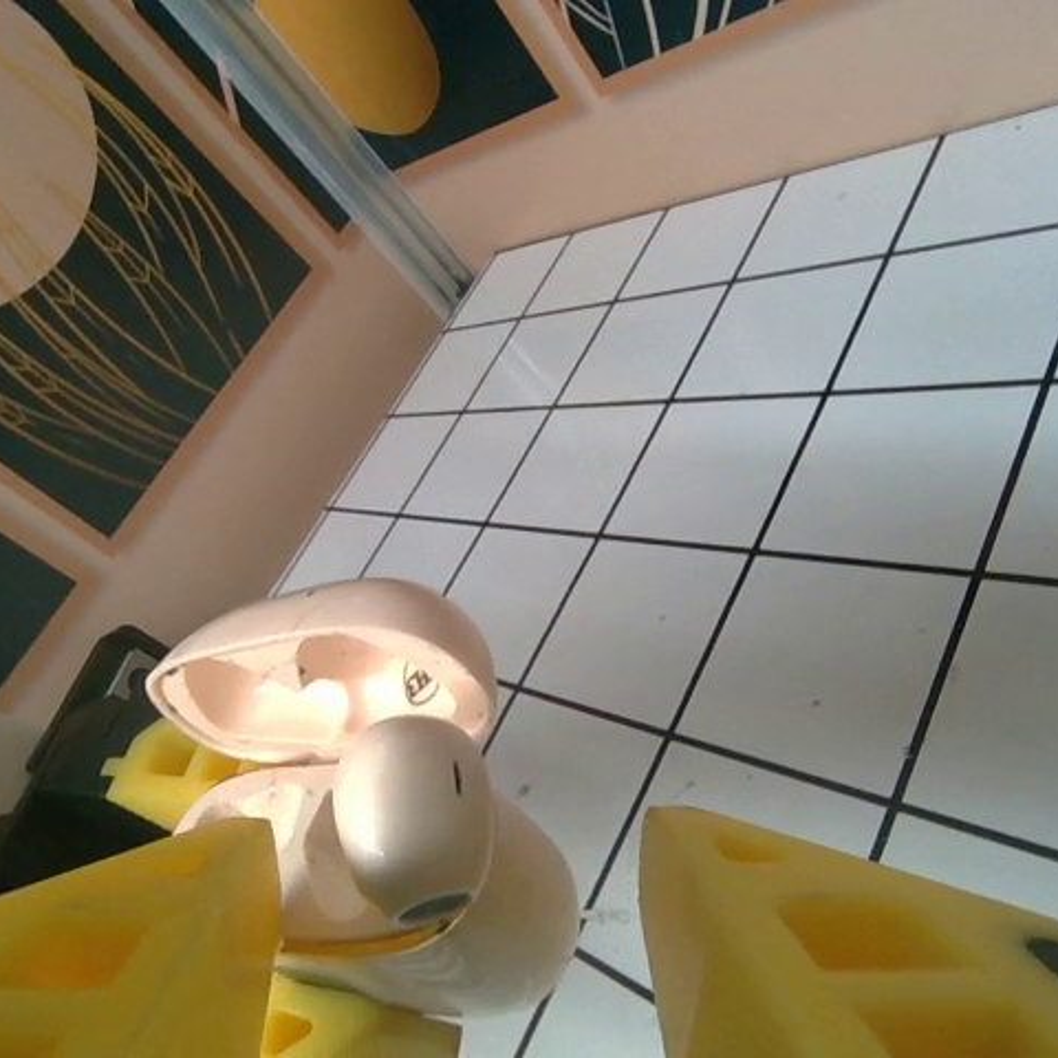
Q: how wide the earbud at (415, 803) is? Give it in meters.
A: 0.016 m.
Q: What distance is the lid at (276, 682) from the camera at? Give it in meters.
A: 0.114 m.
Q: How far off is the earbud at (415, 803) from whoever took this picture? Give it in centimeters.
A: 8.1 cm.
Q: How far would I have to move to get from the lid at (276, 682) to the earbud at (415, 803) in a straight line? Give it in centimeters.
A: 3.9 cm.
